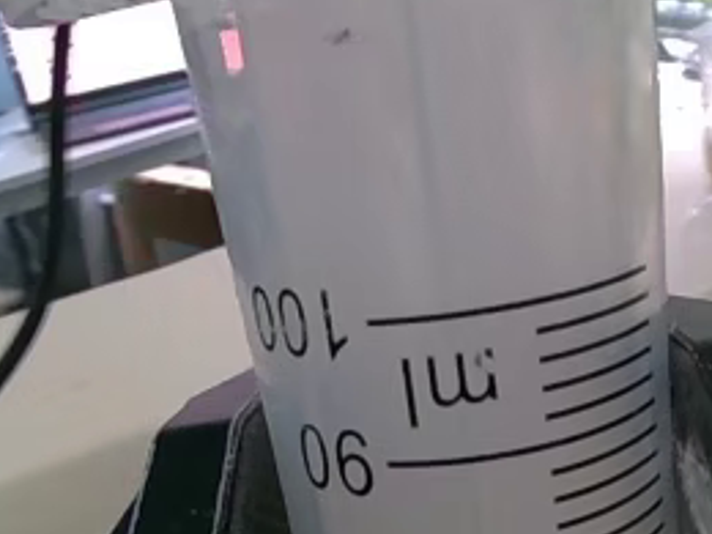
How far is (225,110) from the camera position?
0.076 m

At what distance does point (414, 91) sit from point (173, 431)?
32mm

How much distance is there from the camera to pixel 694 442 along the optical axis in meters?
0.078

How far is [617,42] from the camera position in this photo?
7.4 cm

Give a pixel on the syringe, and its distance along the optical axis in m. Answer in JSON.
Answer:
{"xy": [469, 382], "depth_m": 0.072}

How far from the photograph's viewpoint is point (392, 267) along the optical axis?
71mm

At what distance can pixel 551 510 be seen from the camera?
0.243 feet

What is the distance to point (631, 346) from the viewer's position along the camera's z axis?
0.077 metres

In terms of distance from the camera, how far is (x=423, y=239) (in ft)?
0.231

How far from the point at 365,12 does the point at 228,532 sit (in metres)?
0.035

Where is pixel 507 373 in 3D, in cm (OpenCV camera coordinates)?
(1.0, 0.7, 7.2)

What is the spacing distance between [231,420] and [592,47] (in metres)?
0.038

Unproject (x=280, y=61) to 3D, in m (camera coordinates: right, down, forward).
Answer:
(-0.005, -0.013, 0.072)

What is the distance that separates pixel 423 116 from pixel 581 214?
0.042ft

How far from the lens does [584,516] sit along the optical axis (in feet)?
0.247
